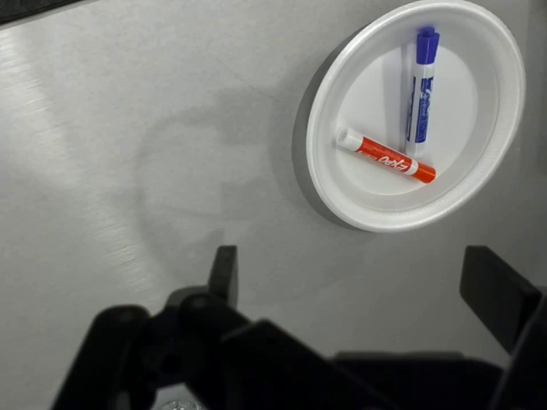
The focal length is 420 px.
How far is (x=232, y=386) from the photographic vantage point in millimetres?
97

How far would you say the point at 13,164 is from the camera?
0.339 metres

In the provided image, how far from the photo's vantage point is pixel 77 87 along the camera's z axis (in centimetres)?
32.7

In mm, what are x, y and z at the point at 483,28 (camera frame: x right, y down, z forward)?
(185, -155, 372)

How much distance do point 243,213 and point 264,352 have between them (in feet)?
1.090

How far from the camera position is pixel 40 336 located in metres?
0.419

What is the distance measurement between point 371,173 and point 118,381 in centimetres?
38.0

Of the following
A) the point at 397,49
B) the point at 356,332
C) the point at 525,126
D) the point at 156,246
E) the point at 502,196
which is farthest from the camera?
the point at 356,332

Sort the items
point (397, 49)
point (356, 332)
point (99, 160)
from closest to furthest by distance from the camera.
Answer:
point (99, 160), point (397, 49), point (356, 332)

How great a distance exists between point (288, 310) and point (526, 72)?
0.360m

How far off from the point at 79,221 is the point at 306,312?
0.277 meters

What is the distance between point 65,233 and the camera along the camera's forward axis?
14.83 inches

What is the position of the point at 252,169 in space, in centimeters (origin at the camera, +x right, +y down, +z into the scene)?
(-2.0, -3.4, 40.0)

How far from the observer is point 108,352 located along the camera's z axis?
0.309 ft

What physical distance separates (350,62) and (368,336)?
36.1 cm

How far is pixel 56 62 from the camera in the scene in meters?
0.316

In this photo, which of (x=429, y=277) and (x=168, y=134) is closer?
(x=168, y=134)

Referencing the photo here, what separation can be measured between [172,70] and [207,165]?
88mm

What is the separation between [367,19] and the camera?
0.364 meters

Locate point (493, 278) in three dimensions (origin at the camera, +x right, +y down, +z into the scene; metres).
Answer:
(0.072, 0.024, 0.138)

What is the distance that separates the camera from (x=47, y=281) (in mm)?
393

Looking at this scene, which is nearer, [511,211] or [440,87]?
[440,87]

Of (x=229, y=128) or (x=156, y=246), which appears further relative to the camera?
(x=156, y=246)
